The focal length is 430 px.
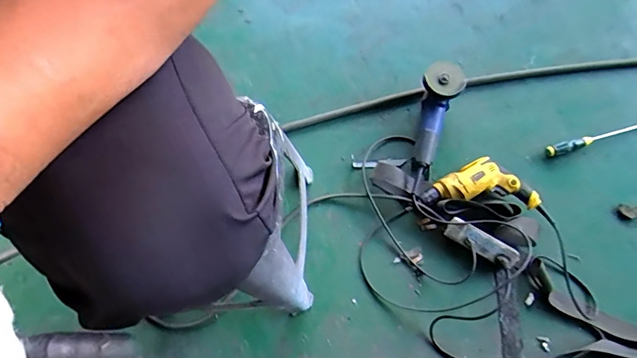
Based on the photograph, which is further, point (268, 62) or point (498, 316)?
point (268, 62)

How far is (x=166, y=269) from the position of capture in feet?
0.724

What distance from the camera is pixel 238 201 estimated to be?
244 millimetres

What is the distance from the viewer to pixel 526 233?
3.308 feet

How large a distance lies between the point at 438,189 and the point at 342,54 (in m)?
0.475

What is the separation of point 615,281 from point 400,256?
0.528 meters

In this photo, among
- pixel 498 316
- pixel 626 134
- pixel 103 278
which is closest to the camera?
pixel 103 278

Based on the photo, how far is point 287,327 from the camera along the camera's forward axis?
1004 millimetres

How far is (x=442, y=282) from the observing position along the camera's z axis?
3.326ft

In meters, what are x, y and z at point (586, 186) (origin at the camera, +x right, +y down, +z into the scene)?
(0.661, 0.019, 1.058)

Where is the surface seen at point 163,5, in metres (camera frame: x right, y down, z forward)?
(-0.084, -0.094, 0.231)

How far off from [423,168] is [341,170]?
21.4 cm

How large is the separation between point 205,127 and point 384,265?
0.852m

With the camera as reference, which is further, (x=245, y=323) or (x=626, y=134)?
(x=626, y=134)

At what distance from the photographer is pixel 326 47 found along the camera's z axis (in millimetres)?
1244

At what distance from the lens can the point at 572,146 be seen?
3.514 feet

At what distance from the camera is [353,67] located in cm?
120.8

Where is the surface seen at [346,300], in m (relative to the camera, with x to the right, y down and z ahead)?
(0.067, 0.289, 1.018)

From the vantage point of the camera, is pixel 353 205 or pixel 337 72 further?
pixel 337 72

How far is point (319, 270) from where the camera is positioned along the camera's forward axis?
1.038 meters

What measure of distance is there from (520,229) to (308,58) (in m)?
0.726

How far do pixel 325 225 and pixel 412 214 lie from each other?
217 mm

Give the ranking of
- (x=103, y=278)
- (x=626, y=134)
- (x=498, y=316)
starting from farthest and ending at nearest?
(x=626, y=134)
(x=498, y=316)
(x=103, y=278)
